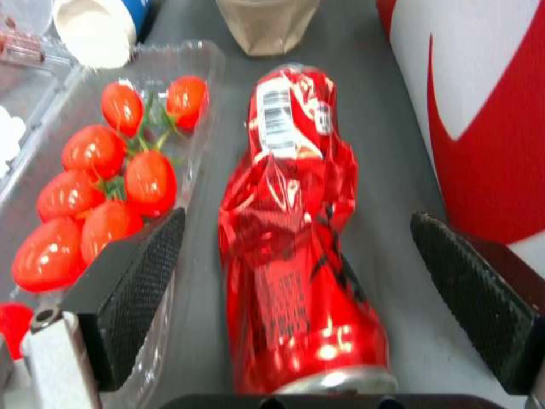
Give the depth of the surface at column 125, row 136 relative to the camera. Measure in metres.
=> 0.190 m
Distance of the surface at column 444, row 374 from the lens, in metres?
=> 0.122 m
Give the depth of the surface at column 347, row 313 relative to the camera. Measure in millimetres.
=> 87 mm
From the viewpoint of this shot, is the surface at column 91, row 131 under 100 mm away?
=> no
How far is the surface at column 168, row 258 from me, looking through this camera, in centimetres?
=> 10.7 cm
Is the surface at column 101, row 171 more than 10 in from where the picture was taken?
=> no
